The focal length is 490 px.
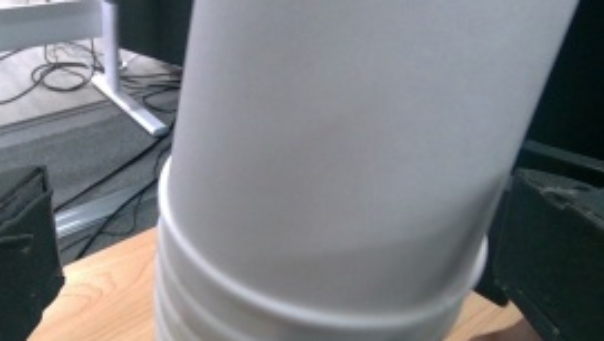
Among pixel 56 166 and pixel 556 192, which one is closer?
pixel 556 192

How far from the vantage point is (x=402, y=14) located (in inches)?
3.13

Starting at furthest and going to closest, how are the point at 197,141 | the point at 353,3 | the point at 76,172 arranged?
the point at 76,172 > the point at 197,141 > the point at 353,3

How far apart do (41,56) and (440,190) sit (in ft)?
7.847

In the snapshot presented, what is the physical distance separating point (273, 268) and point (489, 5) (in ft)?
0.201

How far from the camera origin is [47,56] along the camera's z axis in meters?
2.099

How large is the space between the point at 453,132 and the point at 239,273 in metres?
0.051

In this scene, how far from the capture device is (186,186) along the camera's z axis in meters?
0.107

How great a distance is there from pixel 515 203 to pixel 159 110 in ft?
6.246

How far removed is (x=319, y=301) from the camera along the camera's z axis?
10.2 cm

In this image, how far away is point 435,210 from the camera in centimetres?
9.7

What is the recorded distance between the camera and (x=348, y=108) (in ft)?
0.279

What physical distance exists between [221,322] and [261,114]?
0.163 feet

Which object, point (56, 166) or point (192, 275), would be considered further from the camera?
point (56, 166)

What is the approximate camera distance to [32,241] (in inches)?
2.99

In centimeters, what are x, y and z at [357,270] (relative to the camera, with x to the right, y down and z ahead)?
(1.1, 2.0, 9.9)

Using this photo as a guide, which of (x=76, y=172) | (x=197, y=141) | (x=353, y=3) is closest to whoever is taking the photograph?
(x=353, y=3)

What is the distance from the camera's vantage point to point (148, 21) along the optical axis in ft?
5.827

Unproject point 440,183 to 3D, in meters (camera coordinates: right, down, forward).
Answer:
(0.026, 0.003, 0.094)

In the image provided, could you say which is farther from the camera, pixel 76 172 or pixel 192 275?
pixel 76 172

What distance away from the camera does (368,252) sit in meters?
0.097

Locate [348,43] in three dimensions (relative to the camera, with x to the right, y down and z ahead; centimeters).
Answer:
(0.7, -2.1, 8.1)

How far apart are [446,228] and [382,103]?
3.2cm
